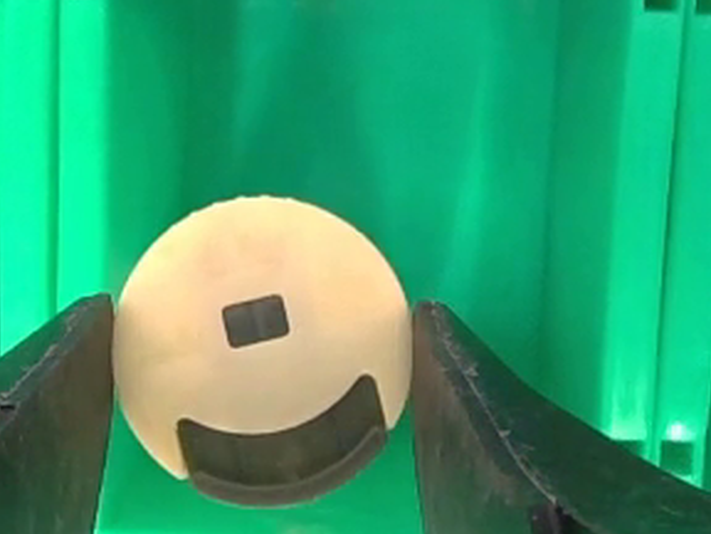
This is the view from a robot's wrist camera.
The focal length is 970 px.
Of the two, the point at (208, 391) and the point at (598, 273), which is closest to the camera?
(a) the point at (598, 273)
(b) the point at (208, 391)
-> b
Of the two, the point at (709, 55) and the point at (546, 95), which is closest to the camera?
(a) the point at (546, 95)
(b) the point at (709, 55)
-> b
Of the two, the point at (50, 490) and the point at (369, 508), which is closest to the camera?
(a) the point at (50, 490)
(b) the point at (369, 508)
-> a
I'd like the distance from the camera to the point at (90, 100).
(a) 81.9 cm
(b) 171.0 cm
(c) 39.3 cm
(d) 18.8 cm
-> d
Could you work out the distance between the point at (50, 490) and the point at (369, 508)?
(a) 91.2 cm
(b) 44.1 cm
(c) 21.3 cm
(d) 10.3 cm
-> d
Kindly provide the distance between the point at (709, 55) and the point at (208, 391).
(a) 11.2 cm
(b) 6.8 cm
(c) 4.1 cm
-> a
